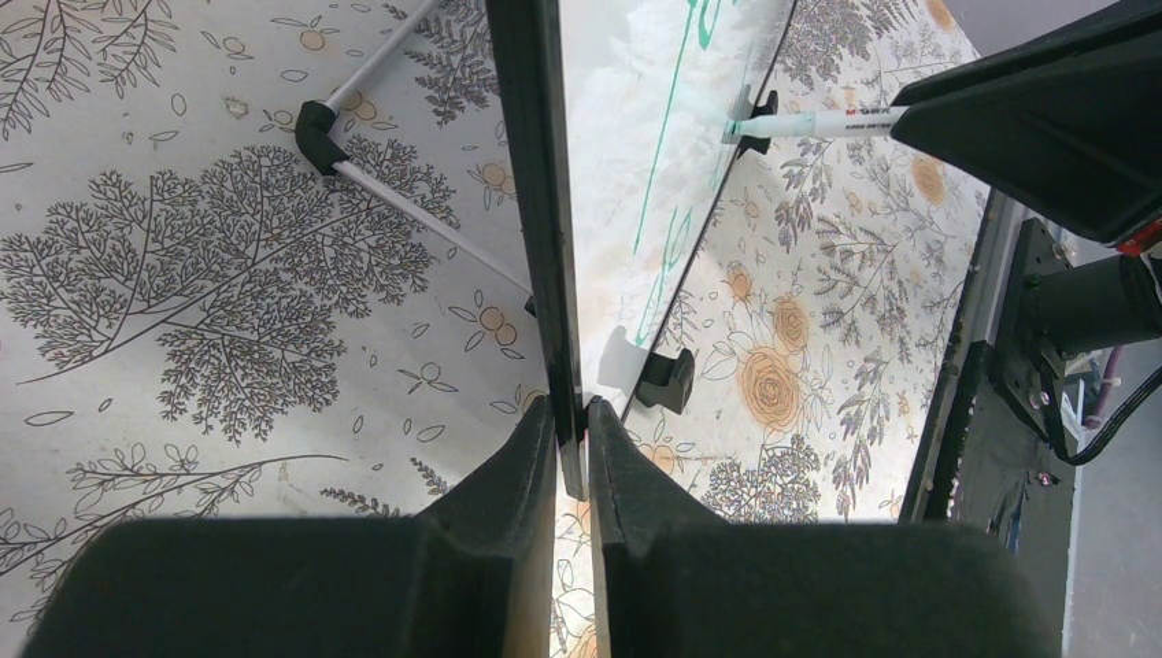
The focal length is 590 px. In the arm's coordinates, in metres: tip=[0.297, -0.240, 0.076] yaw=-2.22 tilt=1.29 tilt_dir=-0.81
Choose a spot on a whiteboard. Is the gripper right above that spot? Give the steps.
Whiteboard: at (663, 58)
Spot straight below the gripper: (480, 450)
Error right in the image ≈ -0.019 m (measured parallel to the ground, though from here the point appears right of the landing spot)
Error up in the image ≈ 0.045 m
Image right, in the arm's axes = (cos(yaw), sin(yaw)) = (cos(-2.22), sin(-2.22)) = (-0.605, -0.797)
Image up, in the arm's axes = (-sin(yaw), cos(yaw)) = (0.797, -0.605)
Move = error right · image right + error up · image up = -0.019 · (-0.605, -0.797) + 0.045 · (0.797, -0.605) = (0.047, -0.012) m
Goal = tip + move = (0.297, -0.240) + (0.047, -0.012) = (0.344, -0.252) m
Length of the move = √(0.047² + (-0.012)²) = 0.049 m
Lined up (within 0.02 m)? 0.049 ≥ 0.02, so no
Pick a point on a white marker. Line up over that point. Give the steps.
White marker: at (869, 122)
Spot straight below the gripper: (480, 450)
Error right in the image ≈ 0.105 m
Error up in the image ≈ 0.113 m
Image right, in the arm's axes = (cos(yaw), sin(yaw)) = (cos(-2.22), sin(-2.22)) = (-0.605, -0.797)
Image up, in the arm's axes = (-sin(yaw), cos(yaw)) = (0.797, -0.605)
Move = error right · image right + error up · image up = 0.105 · (-0.605, -0.797) + 0.113 · (0.797, -0.605) = (0.027, -0.152) m
Goal = tip + move = (0.297, -0.240) + (0.027, -0.152) = (0.324, -0.392) m
Length of the move = √(0.027² + (-0.152)²) = 0.154 m
Lined up before moving (within 0.02 m)? 0.154 ≥ 0.02, so no
